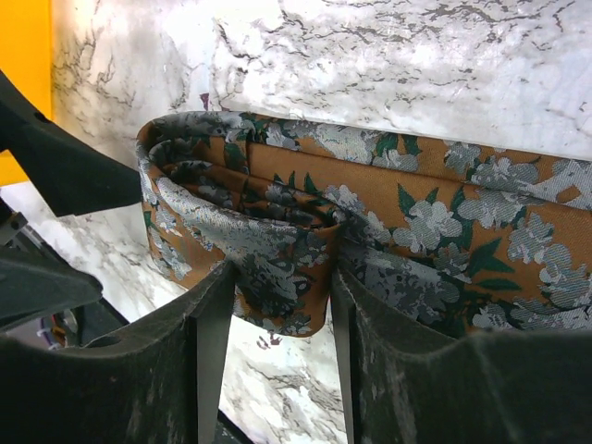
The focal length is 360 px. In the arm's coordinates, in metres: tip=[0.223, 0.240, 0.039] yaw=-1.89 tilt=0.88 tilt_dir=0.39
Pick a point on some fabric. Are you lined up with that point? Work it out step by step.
Fabric: at (467, 235)
Spot straight below the gripper: (284, 272)
Gap right in the picture ≈ 0.064 m
Gap up in the picture ≈ 0.021 m
Picture right, in the arm's axes = (cos(yaw), sin(yaw)) = (cos(-1.89), sin(-1.89)) = (-0.314, -0.949)
Picture up, in the arm's axes = (-sin(yaw), cos(yaw)) = (0.949, -0.314)
Move = gap right × picture right + gap up × picture up = 0.064 × (-0.314, -0.949) + 0.021 × (0.949, -0.314) = (0.000, -0.067) m
Target = tip + move = (0.223, 0.240) + (0.000, -0.067) = (0.223, 0.173) m
Distance to move = √(0.000² + (-0.067)²) = 0.067 m
Lined up (within 0.02 m)? 0.067 ≥ 0.02, so no
